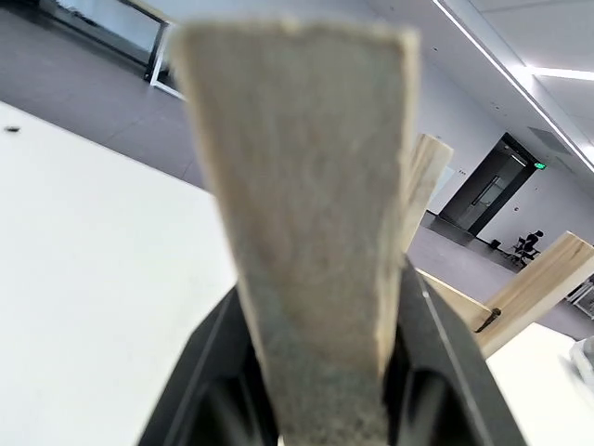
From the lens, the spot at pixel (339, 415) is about 6.1 centimetres away.
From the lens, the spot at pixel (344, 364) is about 5.7 centimetres away.
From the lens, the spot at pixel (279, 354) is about 5.7 centimetres away.
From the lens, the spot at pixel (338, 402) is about 6.0 centimetres away.
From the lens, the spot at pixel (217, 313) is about 6.4 centimetres away.
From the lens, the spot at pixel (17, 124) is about 36.5 centimetres away.
